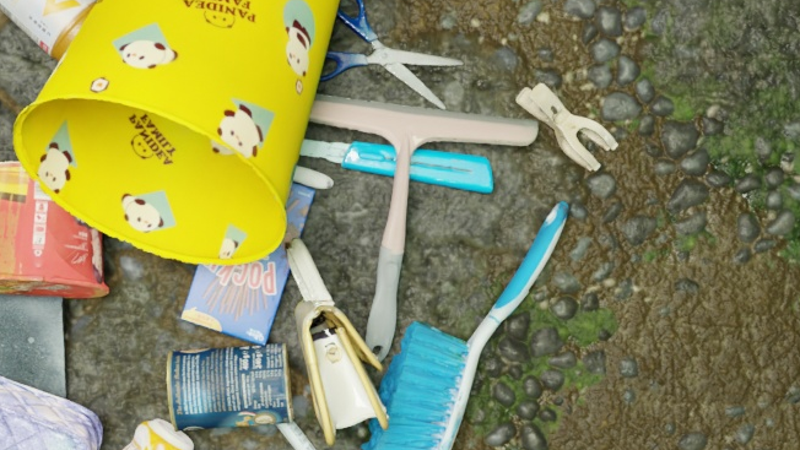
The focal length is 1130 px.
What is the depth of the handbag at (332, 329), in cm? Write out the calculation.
Edge pixels: (290, 240), (334, 442)
True span ≈ 18.4 cm
Span in pixels = √((334 - 290)² + (442 - 240)²) = 207 px
Depth = focal length · true span / span in pixels = 1130 · 18.4 / 207 = 100.4 cm
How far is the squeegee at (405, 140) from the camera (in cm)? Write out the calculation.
Edge pixels: (385, 102), (385, 358)
True span ≈ 23.7 cm
Span in pixels = 358 - 102 = 256 px
Depth = focal length · true span / span in pixels = 1130 · 23.7 / 256 = 104.6 cm
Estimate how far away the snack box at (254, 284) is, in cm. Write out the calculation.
Edge pixels: (294, 184), (242, 340)
True span ≈ 15.6 cm
Span in pixels = √((294 - 242)² + (340 - 184)²) = 164 px
Depth = focal length · true span / span in pixels = 1130 · 15.6 / 164 = 107.5 cm
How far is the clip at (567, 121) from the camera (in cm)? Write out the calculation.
Edge pixels: (516, 96), (600, 167)
True span ≈ 10.3 cm
Span in pixels = √((600 - 516)² + (167 - 96)²) = 110 px
Depth = focal length · true span / span in pixels = 1130 · 10.3 / 110 = 105.8 cm
